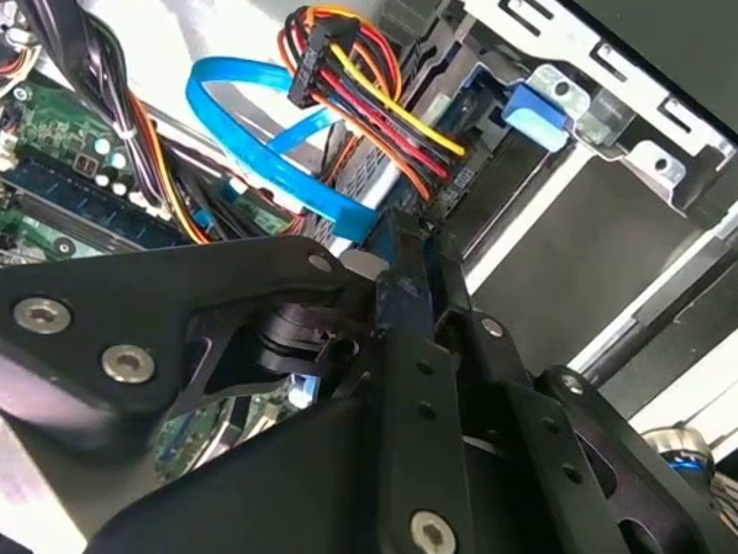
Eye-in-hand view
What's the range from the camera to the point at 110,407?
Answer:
roughly 6.5 cm
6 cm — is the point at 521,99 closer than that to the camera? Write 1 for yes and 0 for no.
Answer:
0
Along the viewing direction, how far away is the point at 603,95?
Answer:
roughly 14.4 cm
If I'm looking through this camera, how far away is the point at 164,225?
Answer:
roughly 30.5 cm
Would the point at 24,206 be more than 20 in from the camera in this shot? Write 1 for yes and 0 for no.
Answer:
0
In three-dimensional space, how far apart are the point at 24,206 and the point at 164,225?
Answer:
roughly 7.3 cm
